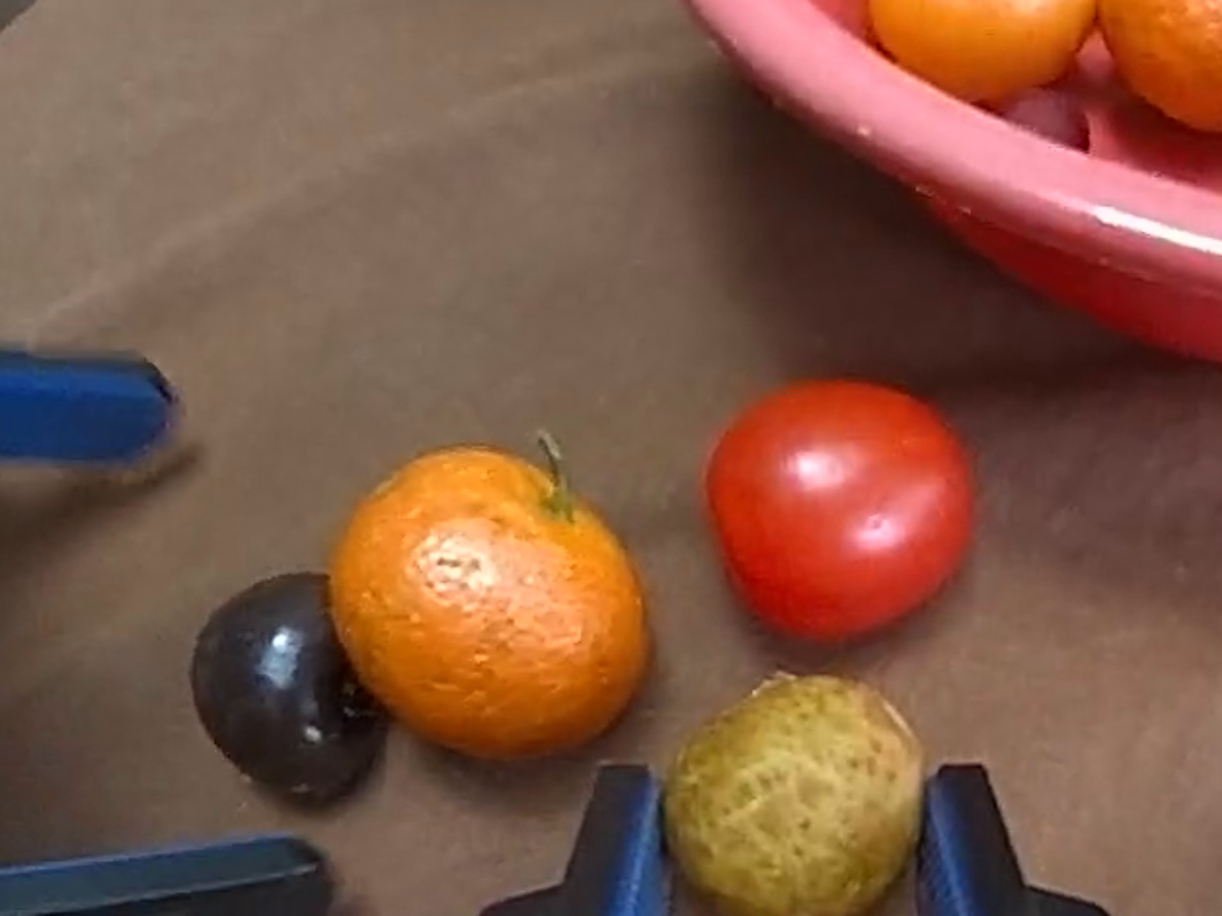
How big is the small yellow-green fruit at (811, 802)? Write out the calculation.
Actual size ≈ 2.7 cm
Opposite edges: (689, 888), (914, 731)
Apparent size = √((914 - 689)² + (888 - 731)²) = 274 px
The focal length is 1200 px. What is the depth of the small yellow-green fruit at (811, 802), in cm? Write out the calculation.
Depth = focal length × actual size / apparent size = 1200 × 2.7 / 274 = 11.8 cm
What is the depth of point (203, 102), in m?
0.242
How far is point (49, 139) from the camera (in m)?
0.247
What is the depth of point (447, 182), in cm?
21.1
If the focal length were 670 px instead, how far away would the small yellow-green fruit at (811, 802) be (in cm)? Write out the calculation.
Depth = focal length × actual size / apparent size = 670 × 2.7 / 274 = 6.6 cm
